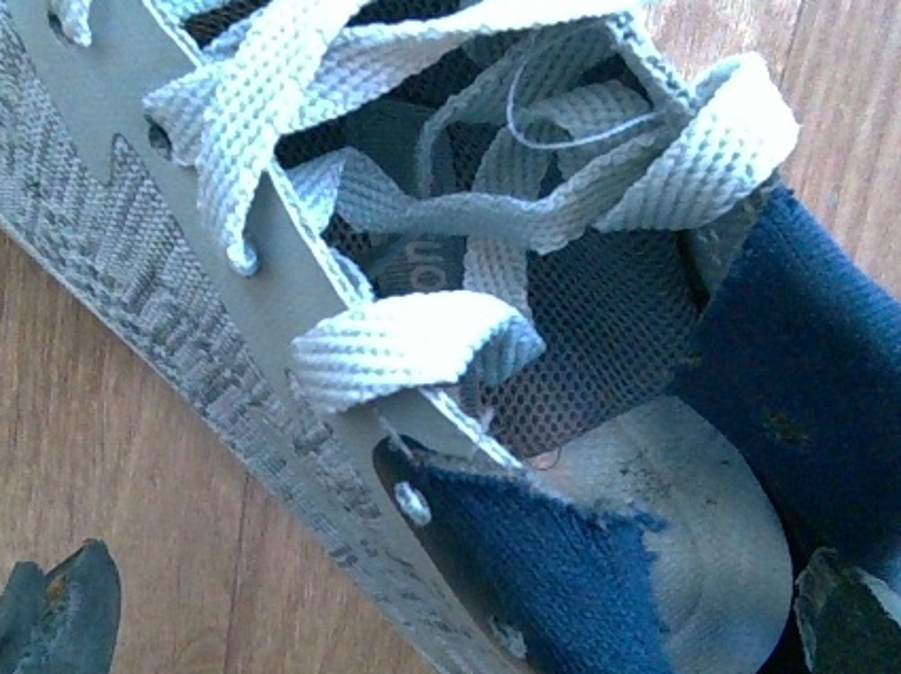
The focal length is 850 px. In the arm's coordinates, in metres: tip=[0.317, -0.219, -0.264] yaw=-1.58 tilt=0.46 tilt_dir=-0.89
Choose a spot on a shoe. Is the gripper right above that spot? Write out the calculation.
Shoe: pixel (679, 427)
Where the gripper would land: (452, 570)
Error right in the image ≈ 0.062 m
Error up in the image ≈ 0.004 m
Image right, in the arm's axes = (cos(yaw), sin(yaw)) = (cos(-1.58), sin(-1.58)) = (-0.009, -1.000)
Image up, in the arm's axes = (-sin(yaw), cos(yaw)) = (1.000, -0.009)
Move = error right × image right + error up × image up = 0.062 × (-0.009, -1.000) + 0.004 × (1.000, -0.009) = (0.003, -0.062) m
Target = tip + move = (0.317, -0.219) + (0.003, -0.062) = (0.320, -0.281) m
Distance to move = √(0.003² + (-0.062)²) = 0.062 m
Lined up (within 0.02 m)? 0.062 ≥ 0.02, so no
